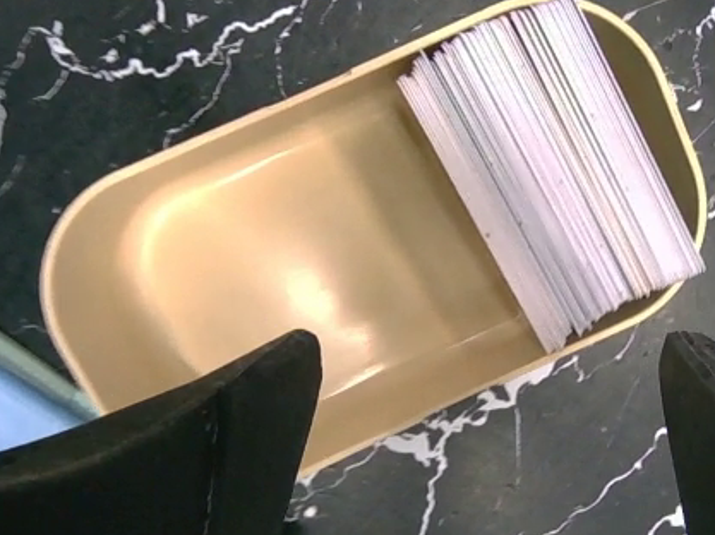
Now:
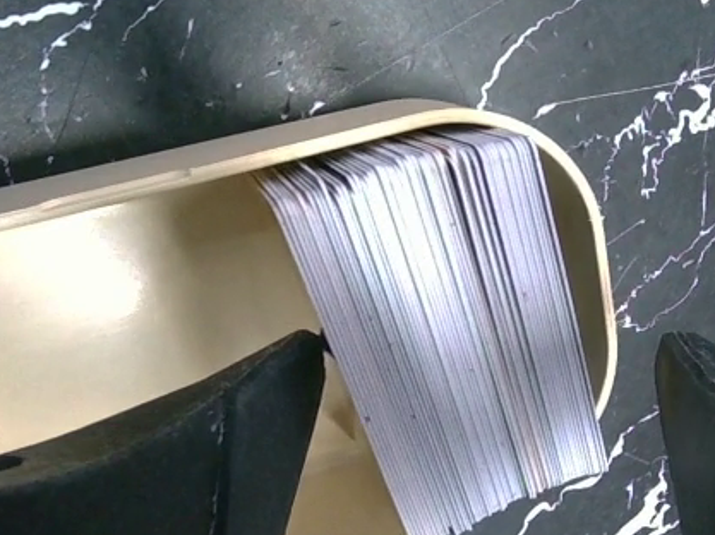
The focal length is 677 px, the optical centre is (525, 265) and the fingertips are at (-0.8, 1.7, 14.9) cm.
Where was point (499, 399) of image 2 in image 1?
[589, 205]
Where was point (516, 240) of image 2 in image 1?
[576, 72]
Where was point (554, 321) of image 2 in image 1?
[624, 137]
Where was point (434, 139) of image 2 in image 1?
[509, 14]
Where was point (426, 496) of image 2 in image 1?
[545, 296]
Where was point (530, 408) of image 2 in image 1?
[619, 213]
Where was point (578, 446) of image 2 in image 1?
[673, 246]
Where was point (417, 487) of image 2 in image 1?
[536, 288]
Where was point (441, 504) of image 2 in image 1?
[559, 303]
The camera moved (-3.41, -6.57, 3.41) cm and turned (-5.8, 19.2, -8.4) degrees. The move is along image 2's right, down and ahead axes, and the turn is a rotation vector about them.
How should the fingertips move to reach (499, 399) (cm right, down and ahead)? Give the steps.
Same point in image 1: (589, 205)
Lens distortion: small
Without the rotation = (589, 205) rotated by (5.8, -19.2, 8.4) degrees = (372, 126)
Shift in y = 126 − 399 = -273 px
Pixels from centre = 126 − 265 = -139 px
Depth = (focal length × move down − pixels from centre × move ahead) / shift = (677 × (-6.57) − (-139) × 3.41) / (-273) = (-4447.89 − (-473.99)) / (-273) = -3973.9 / (-273) = 14.6 cm
Right of the camera = (x − centre x) × depth / focal length = (499 − 525) × 14.6 / 677 = -0.6 cm
Down from the camera = (y − centre y) × depth / focal length = (399 − 265) × 14.6 / 677 = 2.9 cm
Offset = (right, down, depth) − fingertips = (-0.6, 2.9, 14.6) − (-0.8, 1.7, 14.9) = (0.2, 1.2, -0.3) cm
Is that point where the fingertips would close? yes
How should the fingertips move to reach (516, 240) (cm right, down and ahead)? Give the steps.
Same point in image 1: (576, 72)
Lens distortion: small
Without the rotation = (576, 72) rotated by (5.8, -19.2, 8.4) degrees = (379, -18)
Shift in y = -18 − 240 = -258 px
Pixels from centre = -18 − 265 = -283 px
Depth = (focal length × move down − pixels from centre × move ahead) / shift = (677 × (-6.57) − (-283) × 3.41) / (-258) = (-4447.89 − (-965.03)) / (-258) = -3482.86 / (-258) = 13.5 cm
Right of the camera = (x − centre x) × depth / focal length = (516 − 525) × 13.5 / 677 = -0.2 cm
Down from the camera = (y − centre y) × depth / focal length = (240 − 265) × 13.5 / 677 = -0.5 cm
Offset = (right, down, depth) − fingertips = (-0.2, -0.5, 13.5) − (-0.8, 1.7, 14.9) = (0.6, -2.2, -1.4) cm
Is that point where the fingertips would close? no
